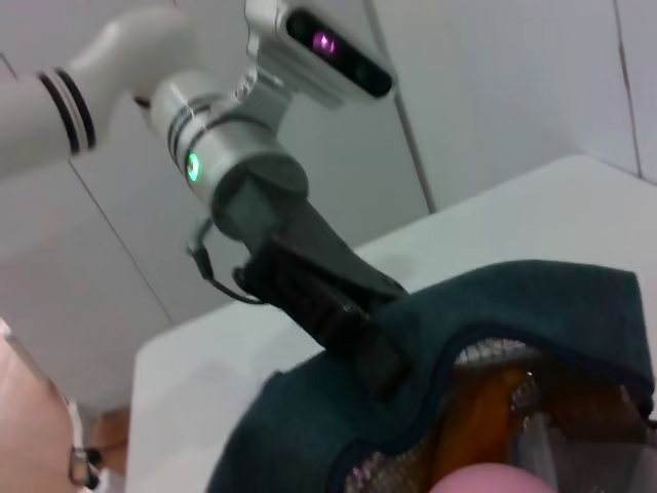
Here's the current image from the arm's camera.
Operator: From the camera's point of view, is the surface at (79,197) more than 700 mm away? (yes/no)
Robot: Yes
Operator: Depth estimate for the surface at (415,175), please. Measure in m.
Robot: 1.52
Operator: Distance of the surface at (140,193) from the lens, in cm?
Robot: 144
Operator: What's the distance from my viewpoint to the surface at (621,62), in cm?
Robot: 56
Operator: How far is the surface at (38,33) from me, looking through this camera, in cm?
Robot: 124
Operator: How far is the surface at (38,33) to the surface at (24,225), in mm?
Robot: 448
